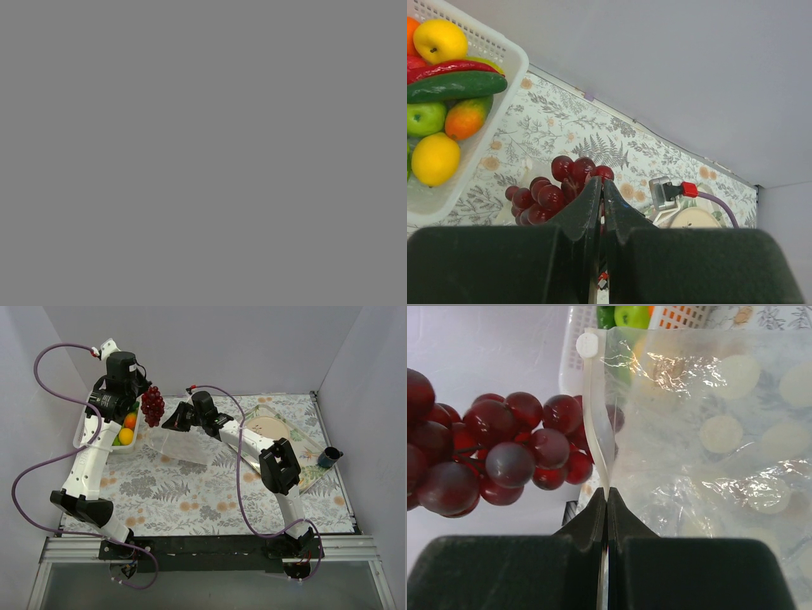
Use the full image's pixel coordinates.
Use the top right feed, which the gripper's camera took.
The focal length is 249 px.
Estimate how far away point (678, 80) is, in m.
0.543
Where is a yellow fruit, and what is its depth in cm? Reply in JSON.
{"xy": [439, 39], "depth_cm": 40.9}
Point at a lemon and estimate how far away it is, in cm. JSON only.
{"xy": [432, 158], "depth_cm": 39.3}
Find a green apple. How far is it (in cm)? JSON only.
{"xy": [424, 117], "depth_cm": 39.5}
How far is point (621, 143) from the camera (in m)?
0.653
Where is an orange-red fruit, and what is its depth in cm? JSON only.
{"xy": [468, 117], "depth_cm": 42.1}
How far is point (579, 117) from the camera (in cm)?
61.5
